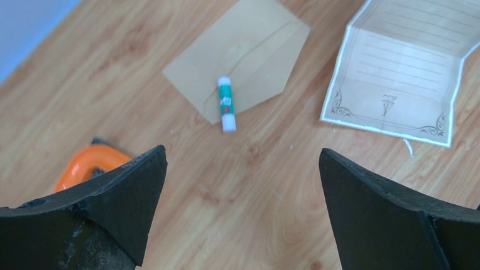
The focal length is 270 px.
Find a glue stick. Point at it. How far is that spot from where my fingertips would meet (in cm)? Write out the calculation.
Where the fingertips would meet: pixel (241, 154), depth ≈ 14.9 cm
Glue stick: pixel (223, 81), depth ≈ 40.9 cm
Forward = object depth − fingertip depth = 40.9 − 14.9 = 26.0 cm
Right of the fingertips ≈ -3.0 cm
Down from the fingertips ≈ -7.8 cm
Distance = √(forward² + right² + down²) = √(26.0² + (-3.0)² + (-7.8)²) = 27.3 cm
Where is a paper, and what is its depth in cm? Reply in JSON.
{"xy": [432, 12], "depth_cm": 32.3}
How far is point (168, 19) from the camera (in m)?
0.468
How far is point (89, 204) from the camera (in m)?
0.076
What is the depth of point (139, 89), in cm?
44.2
